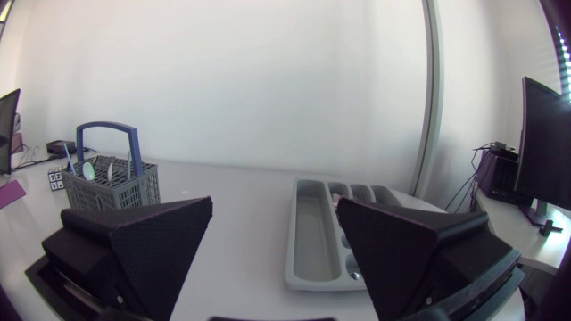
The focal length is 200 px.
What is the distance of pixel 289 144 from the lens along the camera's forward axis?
2.622 feet

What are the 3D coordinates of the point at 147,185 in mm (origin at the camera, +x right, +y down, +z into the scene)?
(-264, 73, 348)

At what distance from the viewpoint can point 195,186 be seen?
57.5 cm

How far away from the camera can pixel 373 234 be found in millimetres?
67

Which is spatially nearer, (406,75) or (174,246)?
(174,246)

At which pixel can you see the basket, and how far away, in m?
(116, 189), 0.256 m

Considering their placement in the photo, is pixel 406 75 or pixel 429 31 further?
pixel 406 75

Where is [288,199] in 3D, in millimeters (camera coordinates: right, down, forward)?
(32, 138, 561)

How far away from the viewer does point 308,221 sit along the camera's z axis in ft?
1.46

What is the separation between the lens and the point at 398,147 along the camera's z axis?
2.670ft

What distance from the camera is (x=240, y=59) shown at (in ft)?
2.37

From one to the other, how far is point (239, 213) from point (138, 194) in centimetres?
23.7

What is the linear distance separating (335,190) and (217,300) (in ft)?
1.39

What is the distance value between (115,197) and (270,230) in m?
0.31

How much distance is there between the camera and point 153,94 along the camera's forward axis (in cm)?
73.8

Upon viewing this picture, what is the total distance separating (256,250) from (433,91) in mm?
719

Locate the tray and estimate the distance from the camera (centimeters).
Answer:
(307, 236), 38.8 centimeters

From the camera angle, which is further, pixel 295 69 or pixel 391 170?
pixel 391 170

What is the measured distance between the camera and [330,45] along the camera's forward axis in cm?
71.6
